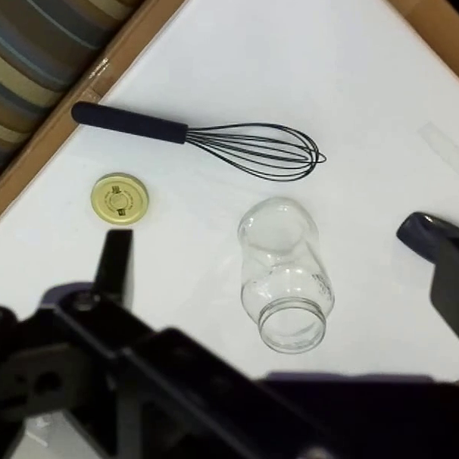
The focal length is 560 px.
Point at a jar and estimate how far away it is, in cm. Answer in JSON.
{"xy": [290, 285], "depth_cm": 50.6}
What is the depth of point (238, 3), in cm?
53.1
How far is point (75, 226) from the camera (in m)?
0.675
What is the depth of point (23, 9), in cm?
59.7
